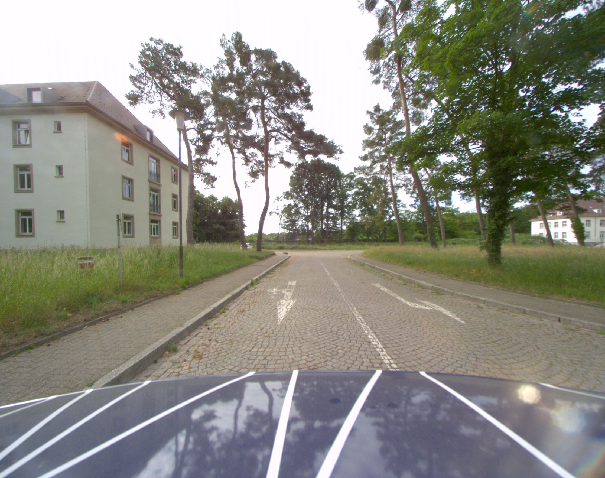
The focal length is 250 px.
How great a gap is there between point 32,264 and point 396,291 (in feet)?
31.5

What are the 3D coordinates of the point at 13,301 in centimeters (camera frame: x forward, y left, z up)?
(376, 460, -99)

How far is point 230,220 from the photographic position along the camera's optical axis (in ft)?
250

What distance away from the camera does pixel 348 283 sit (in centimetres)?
984

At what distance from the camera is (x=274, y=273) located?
42.6 ft

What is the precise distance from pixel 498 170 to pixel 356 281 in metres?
6.40

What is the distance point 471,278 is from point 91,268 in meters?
11.9

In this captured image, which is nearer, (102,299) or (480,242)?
(102,299)

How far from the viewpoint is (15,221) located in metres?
18.9

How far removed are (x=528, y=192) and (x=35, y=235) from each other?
3052 centimetres

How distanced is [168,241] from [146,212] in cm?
506

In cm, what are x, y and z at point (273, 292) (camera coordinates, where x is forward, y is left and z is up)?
(776, 94, -172)

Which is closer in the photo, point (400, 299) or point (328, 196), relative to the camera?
point (400, 299)

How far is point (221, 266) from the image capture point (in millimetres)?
12258

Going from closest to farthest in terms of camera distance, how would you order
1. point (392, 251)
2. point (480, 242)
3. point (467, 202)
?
point (480, 242) < point (467, 202) < point (392, 251)

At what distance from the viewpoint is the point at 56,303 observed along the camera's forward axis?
4.44m

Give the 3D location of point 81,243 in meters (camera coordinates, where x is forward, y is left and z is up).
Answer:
(18.82, 17.32, -0.40)

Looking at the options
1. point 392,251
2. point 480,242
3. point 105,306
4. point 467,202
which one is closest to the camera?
point 105,306

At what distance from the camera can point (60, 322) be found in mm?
4242

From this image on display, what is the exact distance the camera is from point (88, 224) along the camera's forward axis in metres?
18.8

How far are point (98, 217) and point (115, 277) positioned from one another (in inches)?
736

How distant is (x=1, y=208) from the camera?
1898cm

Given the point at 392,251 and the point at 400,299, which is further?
the point at 392,251
